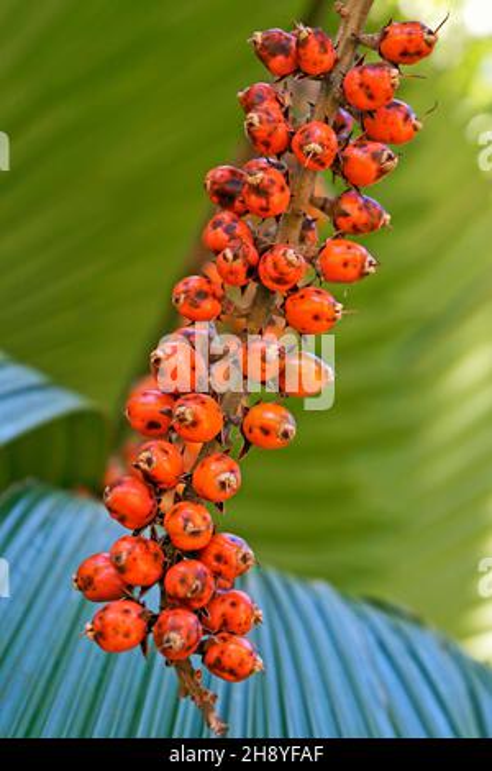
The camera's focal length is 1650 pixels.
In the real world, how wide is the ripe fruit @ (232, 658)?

1 cm

